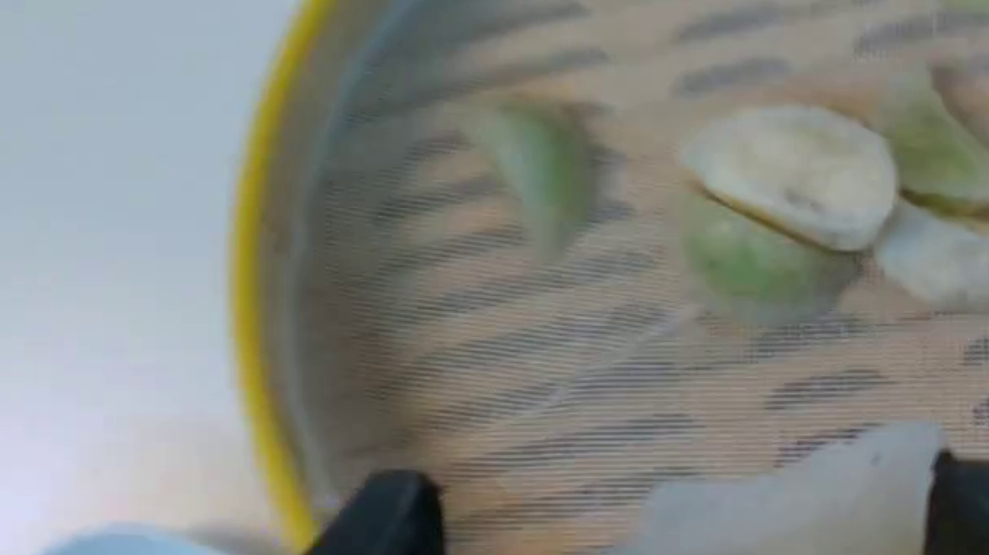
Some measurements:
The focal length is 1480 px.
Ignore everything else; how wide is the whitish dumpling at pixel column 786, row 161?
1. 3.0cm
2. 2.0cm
1

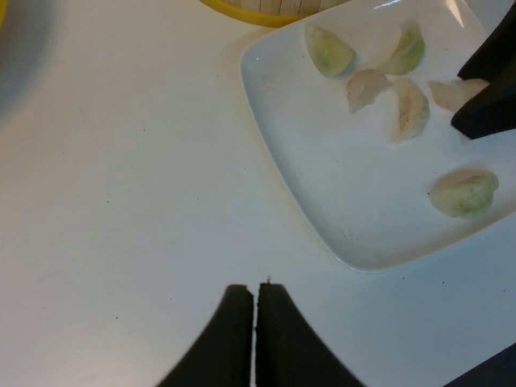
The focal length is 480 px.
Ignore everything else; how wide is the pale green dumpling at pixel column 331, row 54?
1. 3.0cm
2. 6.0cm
1

